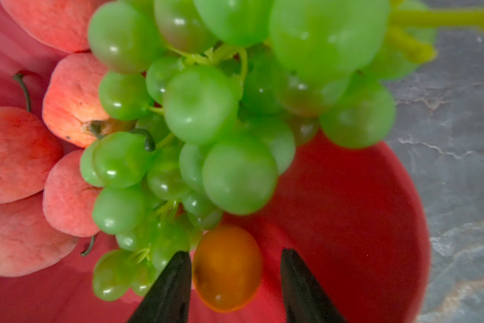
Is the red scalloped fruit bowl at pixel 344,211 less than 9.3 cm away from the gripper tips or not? Yes.
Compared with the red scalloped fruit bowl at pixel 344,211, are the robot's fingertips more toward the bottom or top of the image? Bottom.
